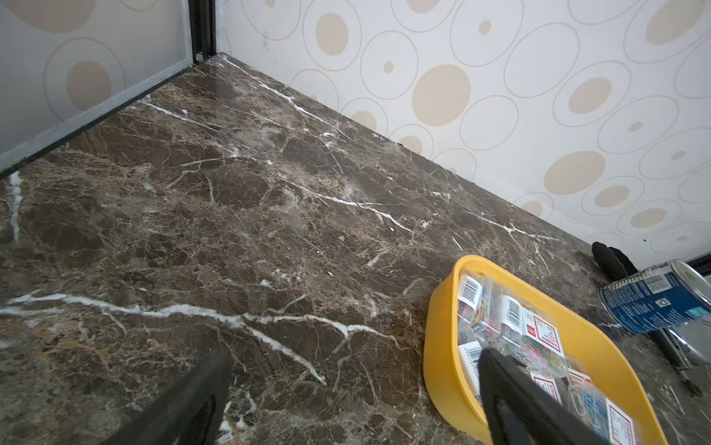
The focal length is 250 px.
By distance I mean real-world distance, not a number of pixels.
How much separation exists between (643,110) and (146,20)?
812 mm

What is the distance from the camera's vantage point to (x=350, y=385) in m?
0.220

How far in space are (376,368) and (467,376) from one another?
0.079 m

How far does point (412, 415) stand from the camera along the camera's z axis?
0.226m

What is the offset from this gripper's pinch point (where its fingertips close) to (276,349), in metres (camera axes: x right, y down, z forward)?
(-0.066, 0.052, 0.118)

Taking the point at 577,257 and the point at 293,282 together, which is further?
the point at 577,257

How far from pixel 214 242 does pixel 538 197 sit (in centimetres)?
66.8

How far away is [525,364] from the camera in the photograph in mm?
238

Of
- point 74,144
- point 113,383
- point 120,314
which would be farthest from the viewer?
point 74,144

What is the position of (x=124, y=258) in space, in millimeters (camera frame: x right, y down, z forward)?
(-191, 29, 208)

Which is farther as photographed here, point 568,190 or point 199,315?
point 568,190

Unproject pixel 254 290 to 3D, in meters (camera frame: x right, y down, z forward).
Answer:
(-0.092, 0.061, 0.234)

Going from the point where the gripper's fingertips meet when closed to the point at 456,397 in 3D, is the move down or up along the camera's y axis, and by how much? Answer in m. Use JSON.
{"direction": "down", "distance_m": 0.079}

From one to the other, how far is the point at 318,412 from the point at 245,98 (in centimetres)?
40.7

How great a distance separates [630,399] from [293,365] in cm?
36.7

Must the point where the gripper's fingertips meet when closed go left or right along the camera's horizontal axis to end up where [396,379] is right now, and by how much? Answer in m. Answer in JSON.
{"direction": "right", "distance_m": 0.042}

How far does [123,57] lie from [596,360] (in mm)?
716

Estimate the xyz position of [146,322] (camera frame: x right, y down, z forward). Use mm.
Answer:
(-158, 72, 190)

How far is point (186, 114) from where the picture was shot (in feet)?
1.070

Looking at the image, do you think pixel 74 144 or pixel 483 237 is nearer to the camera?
pixel 74 144

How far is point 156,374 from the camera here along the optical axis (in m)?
0.176

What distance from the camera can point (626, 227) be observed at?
59.9cm

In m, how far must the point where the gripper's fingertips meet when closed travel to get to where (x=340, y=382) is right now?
0.148

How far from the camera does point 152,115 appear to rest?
303 mm

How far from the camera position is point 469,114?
1.598 feet

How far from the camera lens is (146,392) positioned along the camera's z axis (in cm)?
16.9

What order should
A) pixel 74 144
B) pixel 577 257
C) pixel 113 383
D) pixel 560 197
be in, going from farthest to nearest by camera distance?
pixel 560 197
pixel 577 257
pixel 74 144
pixel 113 383
